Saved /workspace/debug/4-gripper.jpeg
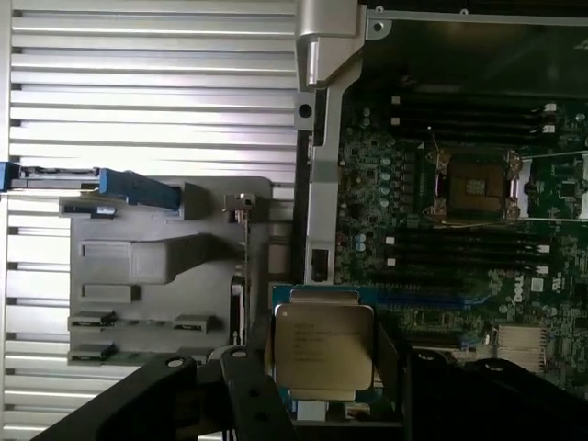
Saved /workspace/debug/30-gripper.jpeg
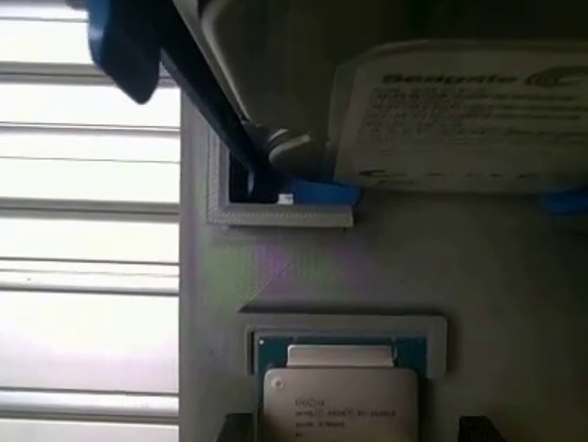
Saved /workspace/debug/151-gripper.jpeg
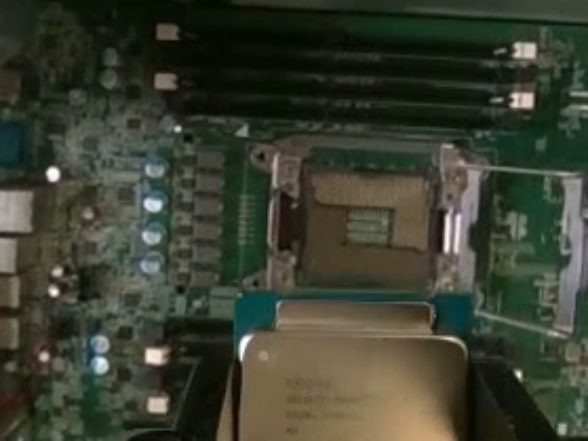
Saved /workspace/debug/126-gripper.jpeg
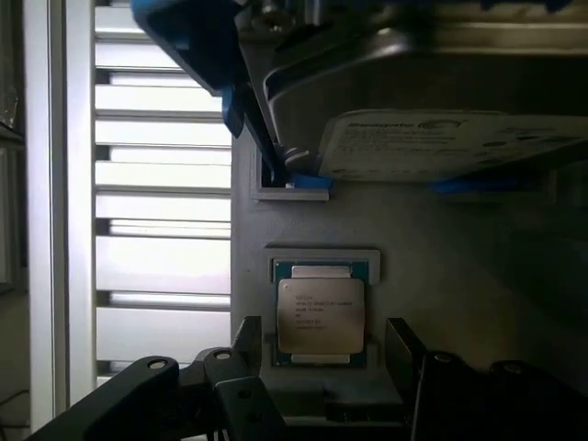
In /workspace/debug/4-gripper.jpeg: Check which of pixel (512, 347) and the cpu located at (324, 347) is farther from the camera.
pixel (512, 347)
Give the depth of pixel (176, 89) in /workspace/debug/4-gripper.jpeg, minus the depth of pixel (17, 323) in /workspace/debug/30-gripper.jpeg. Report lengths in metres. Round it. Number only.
0.21
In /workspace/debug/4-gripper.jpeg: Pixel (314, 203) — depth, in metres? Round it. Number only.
0.22
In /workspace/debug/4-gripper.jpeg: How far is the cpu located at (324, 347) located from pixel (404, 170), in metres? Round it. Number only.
0.26
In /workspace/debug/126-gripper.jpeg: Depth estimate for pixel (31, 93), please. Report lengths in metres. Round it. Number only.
0.19
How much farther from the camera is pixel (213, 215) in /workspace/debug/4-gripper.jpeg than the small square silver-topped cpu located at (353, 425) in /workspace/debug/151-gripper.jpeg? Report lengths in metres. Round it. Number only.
0.24
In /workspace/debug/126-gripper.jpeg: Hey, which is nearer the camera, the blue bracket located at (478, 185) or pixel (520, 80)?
pixel (520, 80)
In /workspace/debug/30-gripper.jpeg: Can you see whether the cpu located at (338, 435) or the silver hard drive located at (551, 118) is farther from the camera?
cpu
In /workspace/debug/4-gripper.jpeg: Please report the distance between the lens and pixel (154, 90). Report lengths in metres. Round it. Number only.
0.39
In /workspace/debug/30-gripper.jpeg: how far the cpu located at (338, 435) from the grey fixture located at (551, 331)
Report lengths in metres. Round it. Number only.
0.07
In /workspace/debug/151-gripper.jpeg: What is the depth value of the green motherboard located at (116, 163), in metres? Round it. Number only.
0.36
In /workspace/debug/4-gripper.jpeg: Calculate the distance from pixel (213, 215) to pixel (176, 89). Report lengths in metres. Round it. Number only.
0.15
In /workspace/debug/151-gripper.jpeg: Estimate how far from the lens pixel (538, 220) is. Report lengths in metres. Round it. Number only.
0.36
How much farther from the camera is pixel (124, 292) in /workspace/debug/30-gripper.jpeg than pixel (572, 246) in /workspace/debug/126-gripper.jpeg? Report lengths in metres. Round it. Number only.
0.04
